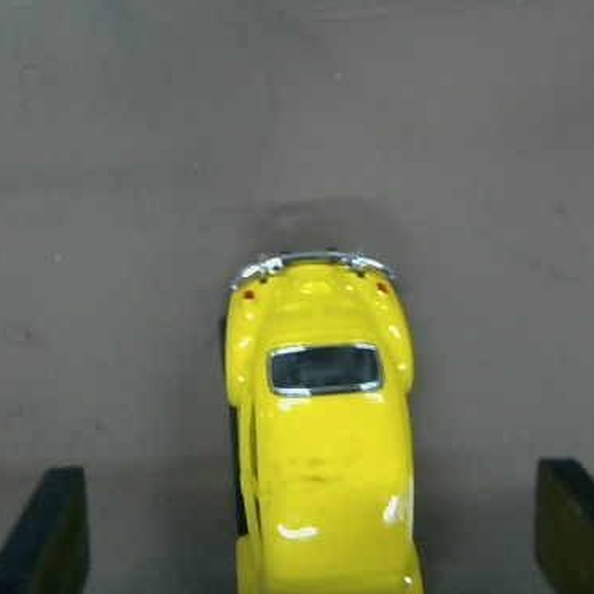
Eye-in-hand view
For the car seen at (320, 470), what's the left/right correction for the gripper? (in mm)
Right: 3 mm.
